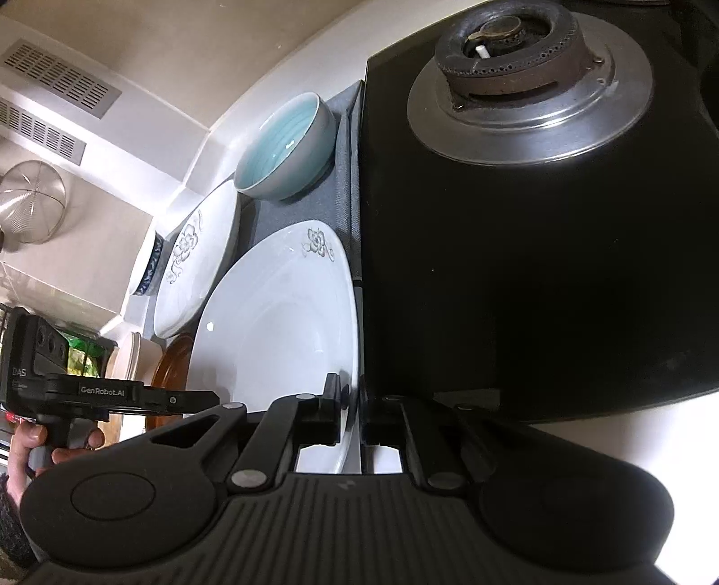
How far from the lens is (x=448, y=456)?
65 mm

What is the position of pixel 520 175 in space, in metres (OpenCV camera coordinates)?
(0.093, -0.070, 0.159)

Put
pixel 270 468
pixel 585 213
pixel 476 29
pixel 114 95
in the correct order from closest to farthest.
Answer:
pixel 270 468 → pixel 585 213 → pixel 476 29 → pixel 114 95

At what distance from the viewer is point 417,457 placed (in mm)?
65

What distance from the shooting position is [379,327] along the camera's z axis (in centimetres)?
18.8

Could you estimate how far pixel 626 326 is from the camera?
103mm

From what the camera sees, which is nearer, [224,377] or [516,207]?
[516,207]

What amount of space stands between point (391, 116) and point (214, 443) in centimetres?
27.8

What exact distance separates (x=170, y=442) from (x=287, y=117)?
1.102 feet

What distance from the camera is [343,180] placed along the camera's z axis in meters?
0.25

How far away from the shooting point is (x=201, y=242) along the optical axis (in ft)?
1.43

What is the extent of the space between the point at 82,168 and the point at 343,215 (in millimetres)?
569

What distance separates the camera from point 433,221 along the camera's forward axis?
0.622ft

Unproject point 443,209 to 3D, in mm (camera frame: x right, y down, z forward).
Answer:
(54, -54, 188)

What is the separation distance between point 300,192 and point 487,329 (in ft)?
0.74

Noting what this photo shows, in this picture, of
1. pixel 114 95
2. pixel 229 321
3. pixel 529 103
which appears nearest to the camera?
pixel 529 103

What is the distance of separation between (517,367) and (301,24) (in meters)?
0.51

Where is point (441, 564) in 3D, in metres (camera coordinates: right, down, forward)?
(0.013, 0.037, 0.036)

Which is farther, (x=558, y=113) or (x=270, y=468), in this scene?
(x=558, y=113)

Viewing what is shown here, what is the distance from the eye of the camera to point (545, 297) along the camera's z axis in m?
0.13

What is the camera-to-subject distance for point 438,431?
77mm

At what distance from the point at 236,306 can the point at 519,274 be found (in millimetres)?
219

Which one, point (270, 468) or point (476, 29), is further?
point (476, 29)
